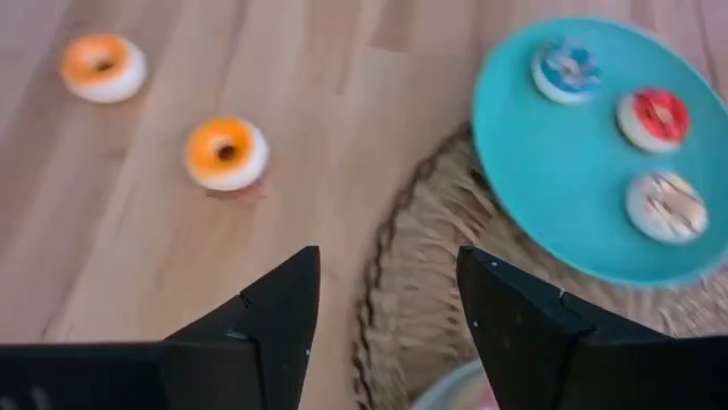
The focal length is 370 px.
From where this photo was taken, how far away is pixel (551, 108)? 27.6 centimetres.
How far is pixel (81, 142) away from pixel (96, 265)? Roughly 8.4 centimetres.
what is distance of pixel (96, 265) to the camera Its depth is about 21.7 centimetres.
Is pixel (427, 161) more in the foreground than pixel (465, 369)? (yes/no) no
Which is at a greater distance from the camera, pixel (81, 142) or pixel (565, 380)? Pixel (81, 142) is further away.
